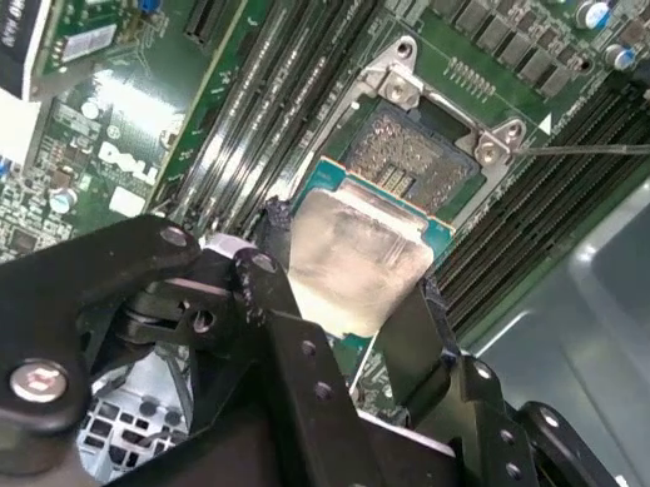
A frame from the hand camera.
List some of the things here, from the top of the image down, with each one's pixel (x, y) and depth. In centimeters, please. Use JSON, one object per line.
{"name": "blue capacitor", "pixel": [620, 58], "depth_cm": 17.8}
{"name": "metal CPU socket", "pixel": [406, 159], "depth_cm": 20.4}
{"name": "blue capacitor", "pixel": [61, 202], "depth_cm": 21.7}

